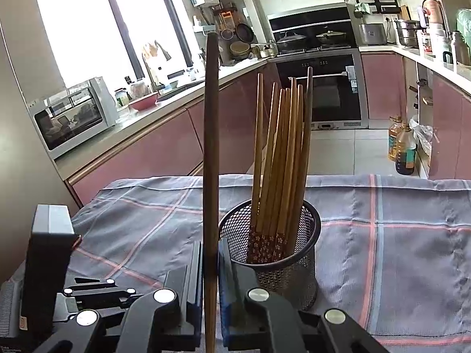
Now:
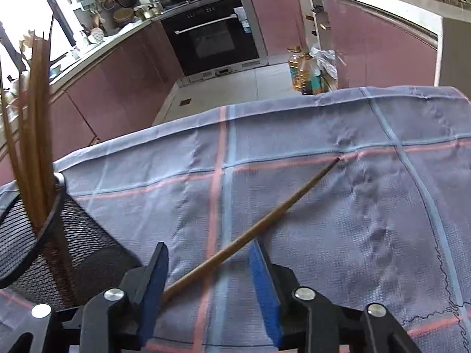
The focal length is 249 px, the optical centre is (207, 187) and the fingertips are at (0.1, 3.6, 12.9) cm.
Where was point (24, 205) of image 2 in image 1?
[250, 213]
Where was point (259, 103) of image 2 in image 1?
[397, 178]
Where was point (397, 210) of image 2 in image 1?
out of view
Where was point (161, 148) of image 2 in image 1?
[322, 195]
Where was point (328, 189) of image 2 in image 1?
[438, 248]
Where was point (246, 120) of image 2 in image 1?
[389, 190]
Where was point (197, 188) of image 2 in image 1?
[359, 233]
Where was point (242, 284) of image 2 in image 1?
[388, 299]
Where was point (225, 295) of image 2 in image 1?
[378, 304]
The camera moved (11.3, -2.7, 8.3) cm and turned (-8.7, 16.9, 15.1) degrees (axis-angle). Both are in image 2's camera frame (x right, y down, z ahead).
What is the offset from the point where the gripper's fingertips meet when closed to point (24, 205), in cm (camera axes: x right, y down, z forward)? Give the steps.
Match in image 1: (250, 213)
Lens distortion: too large to triangulate
Estimated depth ≈ 15.2 cm
Right of the camera ≈ -14.1 cm
Down from the camera ≈ 1.4 cm
Offset = (right, down, depth) - fingertips = (-14.1, 1.4, 15.2) - (0.1, 3.6, 12.9) = (-14.2, -2.2, 2.3) cm
Between the fingers? no
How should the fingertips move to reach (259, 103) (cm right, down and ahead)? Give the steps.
Match in image 1: (397, 178)
Lens distortion: too large to triangulate
Estimated depth ≈ 27.1 cm
Right of the camera ≈ 5.9 cm
Down from the camera ≈ -9.7 cm
Offset = (right, down, depth) - fingertips = (5.9, -9.7, 27.1) - (0.1, 3.6, 12.9) = (5.8, -13.3, 14.2) cm
Between the fingers? no
